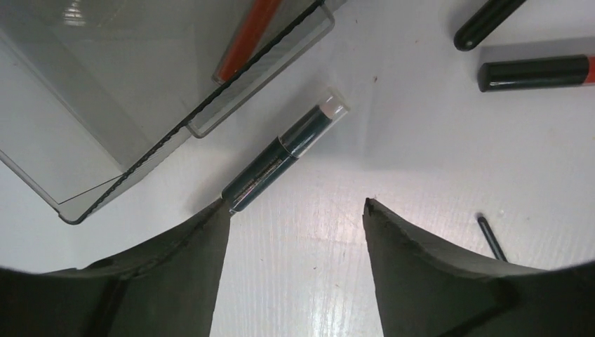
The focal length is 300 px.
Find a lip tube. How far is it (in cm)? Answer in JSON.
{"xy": [567, 70], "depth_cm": 12.8}
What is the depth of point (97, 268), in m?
0.07
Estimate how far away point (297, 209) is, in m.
0.18
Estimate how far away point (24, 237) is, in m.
0.23
